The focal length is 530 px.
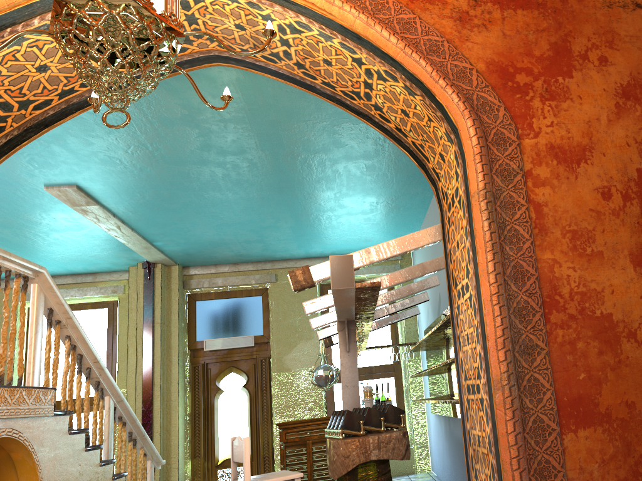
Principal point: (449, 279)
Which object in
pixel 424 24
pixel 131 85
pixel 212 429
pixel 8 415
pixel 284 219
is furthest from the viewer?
pixel 212 429

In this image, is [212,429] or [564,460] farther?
[212,429]

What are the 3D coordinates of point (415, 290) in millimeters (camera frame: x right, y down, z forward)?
(-441, 149, 6879)

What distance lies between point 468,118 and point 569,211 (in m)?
0.89

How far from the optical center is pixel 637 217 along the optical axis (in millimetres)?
3510

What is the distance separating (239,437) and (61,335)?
98.8 inches

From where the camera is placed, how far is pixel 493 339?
3115mm

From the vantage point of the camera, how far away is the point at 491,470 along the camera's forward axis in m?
3.30

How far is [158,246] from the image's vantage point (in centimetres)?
900

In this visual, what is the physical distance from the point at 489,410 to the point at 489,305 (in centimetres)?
65

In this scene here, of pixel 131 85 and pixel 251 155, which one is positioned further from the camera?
pixel 251 155

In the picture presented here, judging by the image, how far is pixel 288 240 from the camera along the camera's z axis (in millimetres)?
9538

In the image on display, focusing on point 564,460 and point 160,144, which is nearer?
point 564,460

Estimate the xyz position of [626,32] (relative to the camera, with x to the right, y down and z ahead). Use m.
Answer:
(1.23, -1.76, 3.82)

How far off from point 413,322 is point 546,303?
7.87 m

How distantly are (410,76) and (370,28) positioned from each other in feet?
1.26

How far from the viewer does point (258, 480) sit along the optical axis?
460 cm

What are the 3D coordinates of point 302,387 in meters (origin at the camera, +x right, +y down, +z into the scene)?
(-2.81, 2.10, 10.33)

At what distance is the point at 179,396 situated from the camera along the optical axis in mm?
9680

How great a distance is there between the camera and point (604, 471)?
3109 millimetres

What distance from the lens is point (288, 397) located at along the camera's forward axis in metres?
10.2

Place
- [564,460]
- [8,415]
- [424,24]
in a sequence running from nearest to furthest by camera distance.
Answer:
[564,460]
[424,24]
[8,415]

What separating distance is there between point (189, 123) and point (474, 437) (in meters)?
4.24
